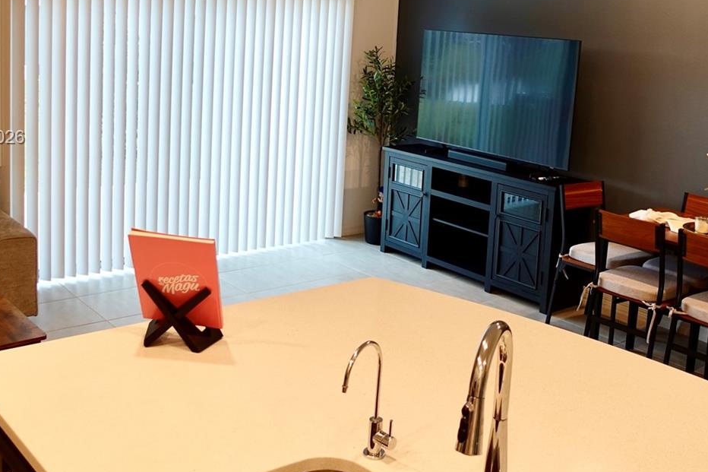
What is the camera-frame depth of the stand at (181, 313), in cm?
211.2
